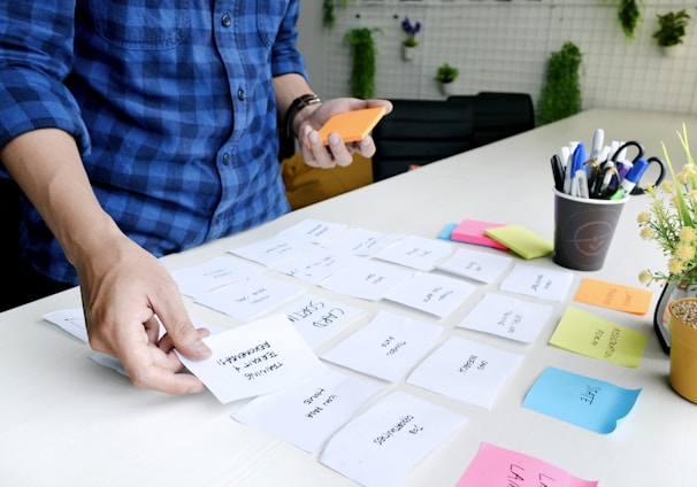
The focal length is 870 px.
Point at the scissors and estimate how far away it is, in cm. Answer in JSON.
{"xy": [636, 159], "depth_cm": 87.0}
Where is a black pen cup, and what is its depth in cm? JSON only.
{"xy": [583, 230], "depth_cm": 86.6}
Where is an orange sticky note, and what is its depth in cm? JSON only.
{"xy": [614, 296], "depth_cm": 81.6}
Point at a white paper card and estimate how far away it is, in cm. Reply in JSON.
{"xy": [307, 408], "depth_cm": 64.0}
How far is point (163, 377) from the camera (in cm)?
62.5
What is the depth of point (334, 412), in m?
0.635
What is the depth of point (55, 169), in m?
0.707
